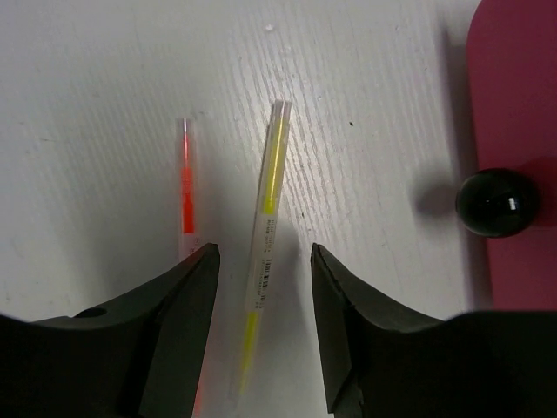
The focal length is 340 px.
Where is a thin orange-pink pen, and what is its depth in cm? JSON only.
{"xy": [187, 187], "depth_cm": 16.2}
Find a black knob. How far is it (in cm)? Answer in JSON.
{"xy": [496, 202], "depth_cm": 13.8}
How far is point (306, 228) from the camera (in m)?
0.171
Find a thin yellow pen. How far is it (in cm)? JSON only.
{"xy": [265, 219], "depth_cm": 16.8}
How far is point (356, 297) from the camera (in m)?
0.089
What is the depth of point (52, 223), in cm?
15.6
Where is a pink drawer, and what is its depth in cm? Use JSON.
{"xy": [513, 104], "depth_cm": 14.3}
